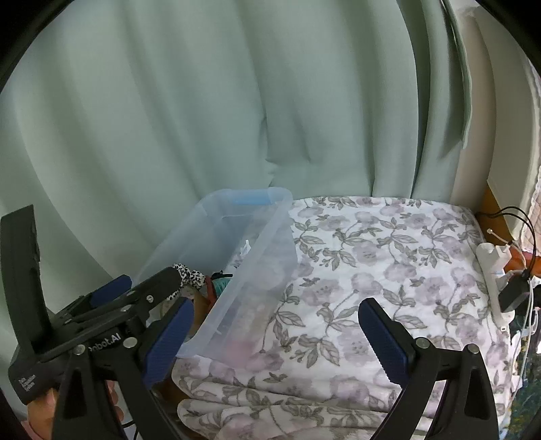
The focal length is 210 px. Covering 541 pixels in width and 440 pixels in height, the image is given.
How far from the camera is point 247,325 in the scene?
0.949 ft

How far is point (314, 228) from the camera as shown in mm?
495

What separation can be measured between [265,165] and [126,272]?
45.0 centimetres

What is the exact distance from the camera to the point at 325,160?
466mm

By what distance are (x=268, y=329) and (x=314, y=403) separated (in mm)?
159

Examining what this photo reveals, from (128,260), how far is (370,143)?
56.8 cm

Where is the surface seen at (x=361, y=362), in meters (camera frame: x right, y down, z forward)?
(0.132, 0.188, 0.250)

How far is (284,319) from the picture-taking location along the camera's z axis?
349mm

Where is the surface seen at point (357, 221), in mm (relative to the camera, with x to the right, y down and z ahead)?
(201, -38, 471)

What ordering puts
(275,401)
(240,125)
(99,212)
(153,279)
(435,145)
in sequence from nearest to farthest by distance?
(153,279) → (275,401) → (99,212) → (435,145) → (240,125)

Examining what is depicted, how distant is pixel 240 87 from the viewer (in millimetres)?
385

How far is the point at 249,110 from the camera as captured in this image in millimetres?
432

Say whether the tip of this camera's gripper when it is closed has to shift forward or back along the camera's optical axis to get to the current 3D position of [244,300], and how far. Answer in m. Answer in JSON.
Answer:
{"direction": "forward", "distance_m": 0.142}

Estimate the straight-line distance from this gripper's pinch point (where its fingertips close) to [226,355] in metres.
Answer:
0.188

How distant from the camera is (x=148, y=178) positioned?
34.7cm

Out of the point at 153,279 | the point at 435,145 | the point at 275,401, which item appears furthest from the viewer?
the point at 435,145

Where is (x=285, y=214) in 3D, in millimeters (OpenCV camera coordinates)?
(18, -34, 308)

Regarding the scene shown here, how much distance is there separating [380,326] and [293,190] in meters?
0.532

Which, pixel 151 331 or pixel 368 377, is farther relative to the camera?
pixel 368 377

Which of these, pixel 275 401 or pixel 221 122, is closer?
pixel 275 401

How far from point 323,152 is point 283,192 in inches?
7.61

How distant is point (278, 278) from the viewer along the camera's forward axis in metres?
0.356

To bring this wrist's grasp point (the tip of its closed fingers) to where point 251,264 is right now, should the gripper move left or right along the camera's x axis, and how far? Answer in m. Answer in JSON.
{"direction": "left", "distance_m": 0.028}

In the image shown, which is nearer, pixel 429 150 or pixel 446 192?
pixel 429 150

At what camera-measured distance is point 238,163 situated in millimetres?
499

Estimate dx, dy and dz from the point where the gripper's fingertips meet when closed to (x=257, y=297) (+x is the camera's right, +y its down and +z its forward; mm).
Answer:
(-25, 53, 171)

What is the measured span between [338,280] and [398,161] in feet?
0.971
